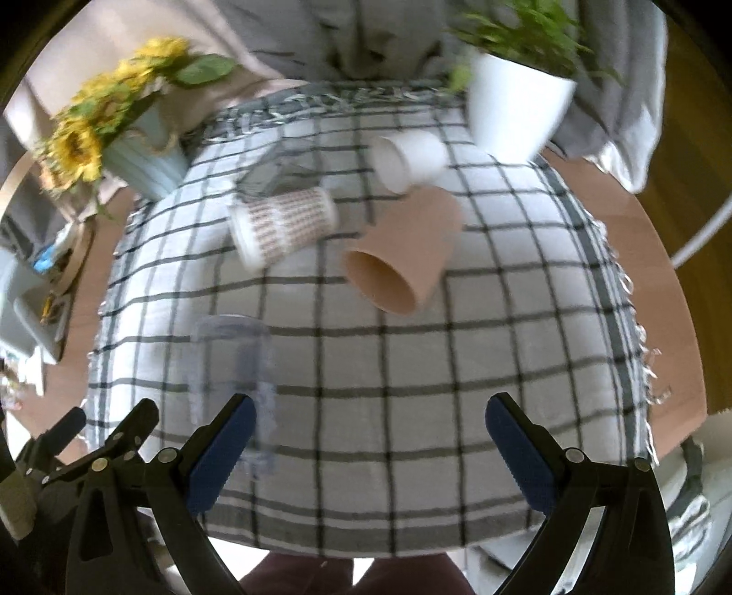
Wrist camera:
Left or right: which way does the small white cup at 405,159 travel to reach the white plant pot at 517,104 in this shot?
Right.

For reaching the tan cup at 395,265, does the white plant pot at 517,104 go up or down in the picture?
Down.

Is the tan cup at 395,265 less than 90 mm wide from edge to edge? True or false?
True.

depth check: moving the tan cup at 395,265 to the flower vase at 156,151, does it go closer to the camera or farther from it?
Farther.

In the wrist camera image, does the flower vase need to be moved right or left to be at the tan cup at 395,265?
Right.

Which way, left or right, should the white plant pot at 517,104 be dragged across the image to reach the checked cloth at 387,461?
Left.

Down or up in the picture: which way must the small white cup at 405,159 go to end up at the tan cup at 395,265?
Down.

